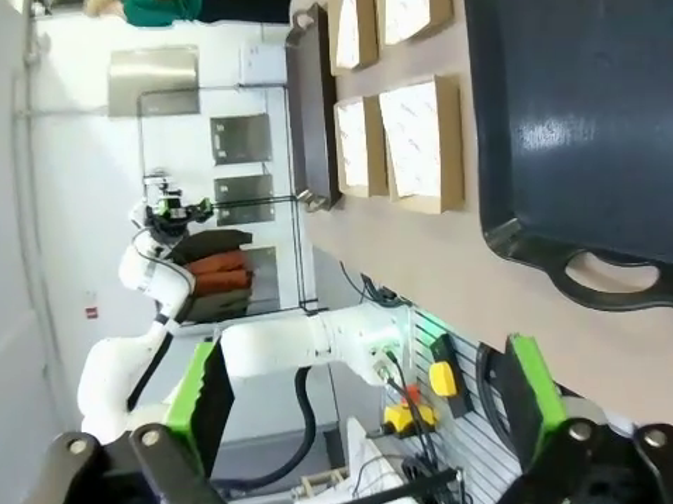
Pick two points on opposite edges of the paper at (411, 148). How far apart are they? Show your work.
Physical span ~ 12.5 cm
Endpoints: (407, 88), (415, 194)
Span in pixels = sqrt((415 - 407)**2 + (194 - 88)**2) = 106 px
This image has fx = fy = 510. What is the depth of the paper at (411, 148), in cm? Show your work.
Distance from the camera = focal length * physical span / span in pixels = 510 * 12.5 / 106 = 60.1 cm
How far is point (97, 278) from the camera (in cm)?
367.4
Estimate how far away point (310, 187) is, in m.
1.064
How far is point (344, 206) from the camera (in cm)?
90.8
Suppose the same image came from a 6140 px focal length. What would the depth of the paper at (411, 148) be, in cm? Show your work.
Distance from the camera = focal length * physical span / span in pixels = 6140 * 12.5 / 106 = 724.1 cm
